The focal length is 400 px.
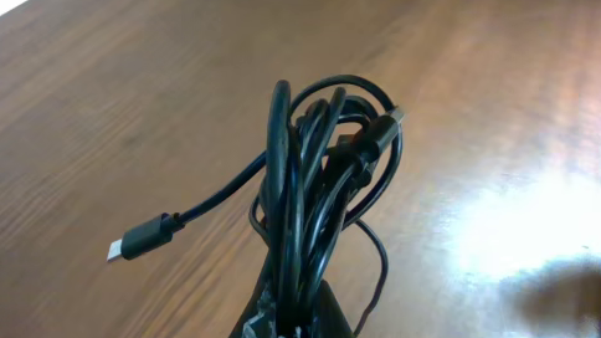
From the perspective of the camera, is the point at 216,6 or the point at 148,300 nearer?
the point at 148,300

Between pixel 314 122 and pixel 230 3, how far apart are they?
0.49 metres

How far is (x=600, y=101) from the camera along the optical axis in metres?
0.51

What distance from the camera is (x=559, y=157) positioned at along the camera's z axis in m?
0.45

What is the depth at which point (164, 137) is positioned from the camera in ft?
1.35

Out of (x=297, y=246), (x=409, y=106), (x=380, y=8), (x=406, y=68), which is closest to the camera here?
(x=297, y=246)

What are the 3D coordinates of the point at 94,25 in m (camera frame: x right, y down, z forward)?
(-0.255, -0.178, 0.493)

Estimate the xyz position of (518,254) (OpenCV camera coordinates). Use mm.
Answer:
(205, 80, 379)

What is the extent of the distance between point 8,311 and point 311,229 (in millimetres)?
325

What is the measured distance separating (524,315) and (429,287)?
8.5 centimetres

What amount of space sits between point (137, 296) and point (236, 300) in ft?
0.26

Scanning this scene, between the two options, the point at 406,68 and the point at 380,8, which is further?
the point at 380,8

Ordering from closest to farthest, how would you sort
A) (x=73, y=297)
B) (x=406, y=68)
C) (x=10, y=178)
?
(x=73, y=297), (x=10, y=178), (x=406, y=68)

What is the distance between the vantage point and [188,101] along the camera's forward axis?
0.44m

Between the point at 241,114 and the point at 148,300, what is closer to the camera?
the point at 148,300

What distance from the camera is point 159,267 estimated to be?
34.0 centimetres

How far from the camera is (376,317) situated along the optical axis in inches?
13.21

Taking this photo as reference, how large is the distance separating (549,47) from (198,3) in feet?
1.61

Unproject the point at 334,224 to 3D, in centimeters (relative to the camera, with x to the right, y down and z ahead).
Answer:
(0.9, 1.4, 10.4)

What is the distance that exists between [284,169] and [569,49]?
620 mm

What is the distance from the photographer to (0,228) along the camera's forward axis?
1.133 ft

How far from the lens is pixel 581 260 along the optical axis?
38.1 cm

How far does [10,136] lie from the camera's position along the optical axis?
395 mm
